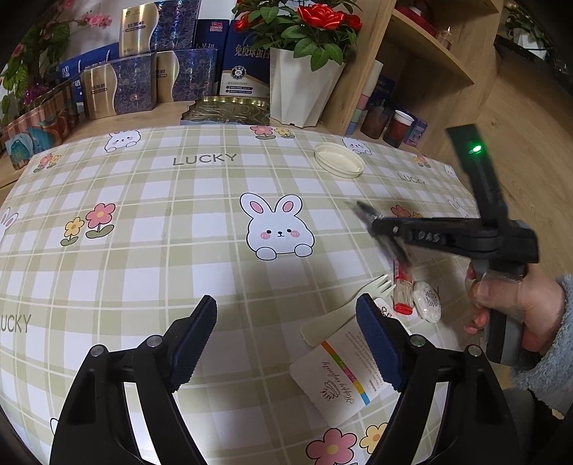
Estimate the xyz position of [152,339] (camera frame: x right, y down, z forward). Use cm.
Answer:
(-5.0, 3.8, 6.6)

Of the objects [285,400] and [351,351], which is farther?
[351,351]

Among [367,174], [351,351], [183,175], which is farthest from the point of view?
[367,174]

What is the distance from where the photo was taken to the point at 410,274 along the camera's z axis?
222mm

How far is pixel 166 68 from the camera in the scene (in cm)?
39.3

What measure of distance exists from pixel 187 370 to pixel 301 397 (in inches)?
4.20

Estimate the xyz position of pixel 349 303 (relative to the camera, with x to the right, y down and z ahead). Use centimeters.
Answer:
(6.0, 6.1, 19.3)

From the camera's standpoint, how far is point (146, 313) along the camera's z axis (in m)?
0.143

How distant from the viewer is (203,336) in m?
0.087

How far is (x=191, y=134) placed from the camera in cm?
32.0

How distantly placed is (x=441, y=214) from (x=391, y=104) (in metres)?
0.601

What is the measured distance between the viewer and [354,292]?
7.94 inches

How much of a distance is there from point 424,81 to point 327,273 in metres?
0.870

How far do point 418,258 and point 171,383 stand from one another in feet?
0.975

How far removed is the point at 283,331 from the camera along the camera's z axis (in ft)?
0.539

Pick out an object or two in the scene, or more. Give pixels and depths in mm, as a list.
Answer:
- round white sachet (425, 300): 197 mm
- red packet (400, 285): 209 mm
- cream fork (340, 316): 182 mm
- white card (343, 371): 139 mm
- white flower pot (304, 89): 399 mm
- checked tablecloth (179, 250): 187 mm

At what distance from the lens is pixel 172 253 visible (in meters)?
0.183

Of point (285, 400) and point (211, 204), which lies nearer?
point (285, 400)
